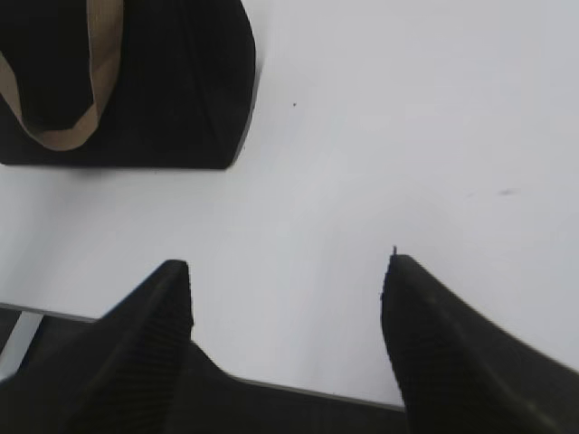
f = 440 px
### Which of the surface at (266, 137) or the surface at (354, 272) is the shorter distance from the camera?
the surface at (354, 272)

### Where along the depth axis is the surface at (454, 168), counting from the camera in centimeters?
~39.1 centimetres

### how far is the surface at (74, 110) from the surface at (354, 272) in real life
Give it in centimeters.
~27.4 centimetres

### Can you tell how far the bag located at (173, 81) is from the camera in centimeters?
~34.7 centimetres

